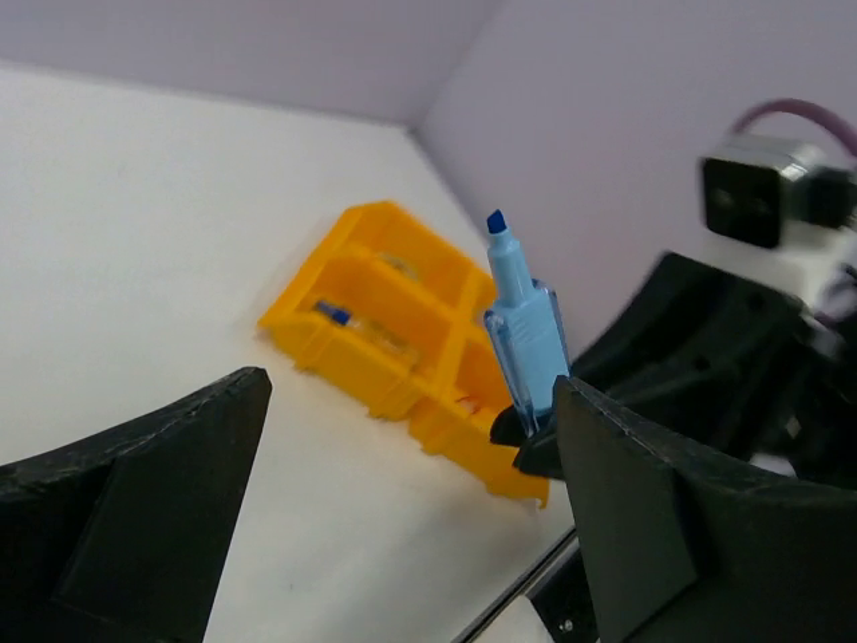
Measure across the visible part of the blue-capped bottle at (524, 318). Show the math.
True size ≈ 2.5 cm
Edge pixels: (489, 332), (557, 307)
Size in the image = √((557 − 489)² + (332 − 307)²) = 72 px
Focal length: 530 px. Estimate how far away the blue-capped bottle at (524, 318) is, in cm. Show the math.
Distance from the camera = focal length × true size ÷ size in the image = 530 × 2.5 ÷ 72 = 18.4 cm
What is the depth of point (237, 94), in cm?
71.8
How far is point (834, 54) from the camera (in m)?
0.587
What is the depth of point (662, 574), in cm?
8.0
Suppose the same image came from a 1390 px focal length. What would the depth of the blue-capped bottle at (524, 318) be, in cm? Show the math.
Distance from the camera = focal length × true size ÷ size in the image = 1390 × 2.5 ÷ 72 = 48.3 cm
